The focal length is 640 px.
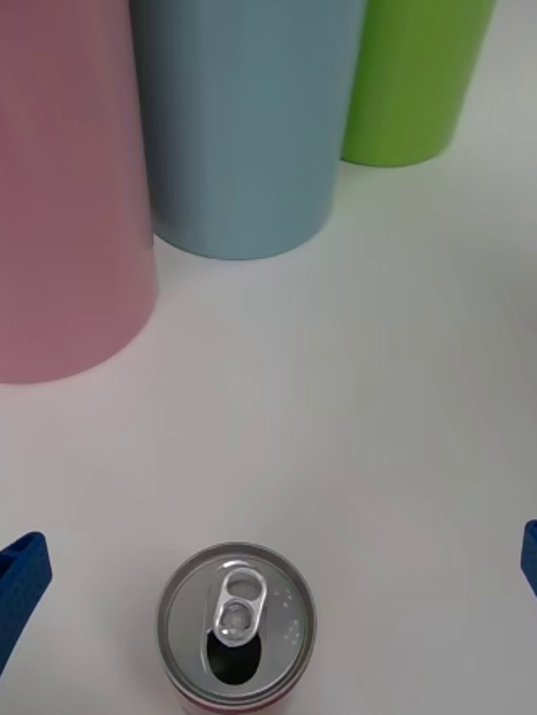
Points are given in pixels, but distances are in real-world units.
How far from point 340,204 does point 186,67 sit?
0.186 meters

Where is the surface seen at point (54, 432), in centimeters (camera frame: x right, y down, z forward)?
(-12.1, 4.3, 36.3)

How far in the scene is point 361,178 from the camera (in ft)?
1.687

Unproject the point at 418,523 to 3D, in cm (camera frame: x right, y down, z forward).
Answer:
(7.9, 8.8, 33.2)

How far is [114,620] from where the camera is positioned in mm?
300

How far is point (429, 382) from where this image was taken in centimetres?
39.0

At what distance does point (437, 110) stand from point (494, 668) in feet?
1.298

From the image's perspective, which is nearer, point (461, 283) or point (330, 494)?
point (330, 494)

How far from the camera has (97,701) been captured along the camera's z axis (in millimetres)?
279

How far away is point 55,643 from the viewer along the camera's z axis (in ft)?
0.963

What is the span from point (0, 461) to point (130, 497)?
0.075 m

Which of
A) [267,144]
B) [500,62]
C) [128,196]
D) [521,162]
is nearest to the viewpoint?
[128,196]

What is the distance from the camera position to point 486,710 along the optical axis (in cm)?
27.8

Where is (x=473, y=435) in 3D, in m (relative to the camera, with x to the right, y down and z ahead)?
(0.120, 0.046, 0.366)

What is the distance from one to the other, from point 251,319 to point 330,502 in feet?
0.451

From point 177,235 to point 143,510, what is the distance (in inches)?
7.86

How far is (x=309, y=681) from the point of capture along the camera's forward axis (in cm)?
28.5

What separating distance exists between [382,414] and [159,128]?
0.215 metres

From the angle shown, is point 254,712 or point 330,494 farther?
point 330,494

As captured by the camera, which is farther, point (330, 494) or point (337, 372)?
point (337, 372)

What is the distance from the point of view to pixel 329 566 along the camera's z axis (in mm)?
317

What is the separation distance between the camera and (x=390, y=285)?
0.442 meters

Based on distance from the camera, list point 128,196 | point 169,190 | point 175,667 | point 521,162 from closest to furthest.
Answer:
point 175,667
point 128,196
point 169,190
point 521,162
